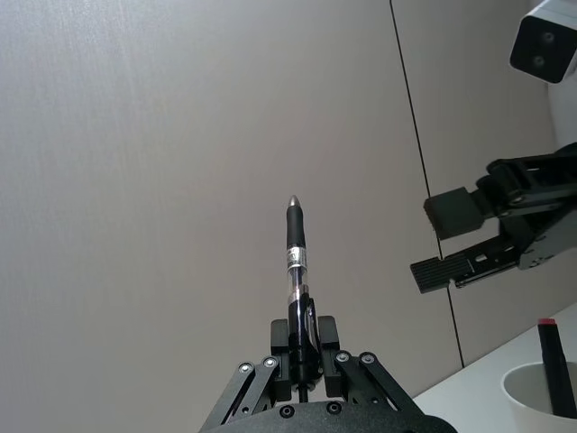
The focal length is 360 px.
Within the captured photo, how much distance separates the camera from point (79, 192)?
328 millimetres

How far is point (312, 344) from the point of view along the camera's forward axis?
0.538 feet

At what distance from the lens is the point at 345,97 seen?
482 millimetres

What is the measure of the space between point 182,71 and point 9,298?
0.879 feet

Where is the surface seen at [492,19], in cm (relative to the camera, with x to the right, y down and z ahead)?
(37.8, -35.8, 65.5)

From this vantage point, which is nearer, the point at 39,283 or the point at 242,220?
the point at 39,283

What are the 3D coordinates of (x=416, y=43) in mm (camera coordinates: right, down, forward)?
(200, -264, 556)

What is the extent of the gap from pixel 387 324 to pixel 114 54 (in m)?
0.46

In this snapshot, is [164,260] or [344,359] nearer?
[344,359]

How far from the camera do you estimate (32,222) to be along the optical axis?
0.31 meters

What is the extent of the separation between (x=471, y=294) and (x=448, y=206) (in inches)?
19.41

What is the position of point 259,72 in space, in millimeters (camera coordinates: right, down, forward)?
(-37, -166, 425)

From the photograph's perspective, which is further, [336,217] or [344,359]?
[336,217]

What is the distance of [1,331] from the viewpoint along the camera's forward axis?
0.950 ft

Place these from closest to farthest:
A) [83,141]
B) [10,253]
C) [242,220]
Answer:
[10,253] < [83,141] < [242,220]

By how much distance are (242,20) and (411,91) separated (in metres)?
0.28

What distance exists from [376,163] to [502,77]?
365 millimetres

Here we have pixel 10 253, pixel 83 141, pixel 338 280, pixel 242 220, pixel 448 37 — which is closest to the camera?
pixel 10 253

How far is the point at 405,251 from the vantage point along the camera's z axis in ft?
1.69

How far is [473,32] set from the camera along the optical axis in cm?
62.5

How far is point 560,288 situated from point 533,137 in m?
0.30

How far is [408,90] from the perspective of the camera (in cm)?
54.0

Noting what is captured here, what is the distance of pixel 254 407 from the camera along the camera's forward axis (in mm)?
132
